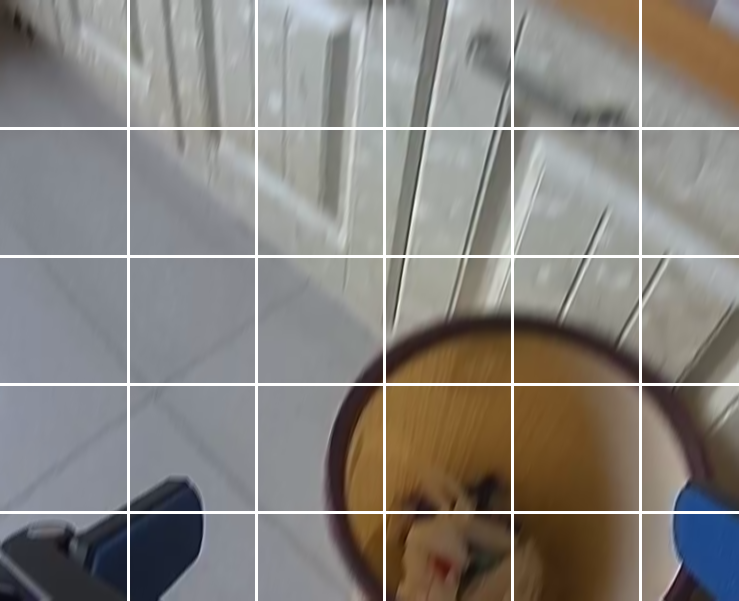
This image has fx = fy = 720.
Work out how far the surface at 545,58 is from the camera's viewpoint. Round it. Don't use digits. Sixteen inches.
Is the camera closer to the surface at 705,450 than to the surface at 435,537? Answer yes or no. Yes.
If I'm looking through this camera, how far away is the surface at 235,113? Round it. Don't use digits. Twenty-eight inches.
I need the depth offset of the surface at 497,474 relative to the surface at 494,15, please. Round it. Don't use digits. Nine inches.
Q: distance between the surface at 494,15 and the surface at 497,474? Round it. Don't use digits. Sixteen inches.
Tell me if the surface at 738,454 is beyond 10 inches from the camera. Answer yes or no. Yes.
